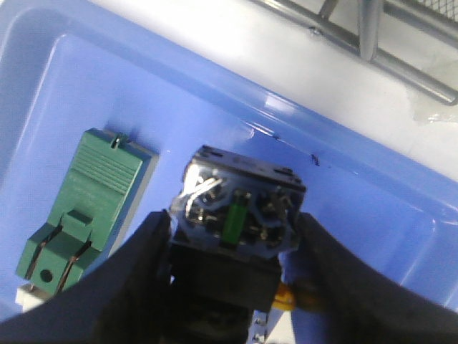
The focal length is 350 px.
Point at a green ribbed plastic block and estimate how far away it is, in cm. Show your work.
Location: (90, 200)
Opposite edges: (46, 292), (127, 138)
Apparent size = sqrt((127 - 46)^2 + (292 - 138)^2) = 174 px
Physical size: about 11.1 cm
Depth = focal length * physical size / apparent size = 350 * 11.1 / 174 = 22.3 cm
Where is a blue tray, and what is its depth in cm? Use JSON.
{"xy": [357, 173], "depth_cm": 22.7}
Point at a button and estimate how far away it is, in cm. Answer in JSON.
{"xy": [240, 218], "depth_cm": 10.3}
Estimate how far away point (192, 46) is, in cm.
24.4
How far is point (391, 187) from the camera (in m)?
0.219
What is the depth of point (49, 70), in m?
0.255
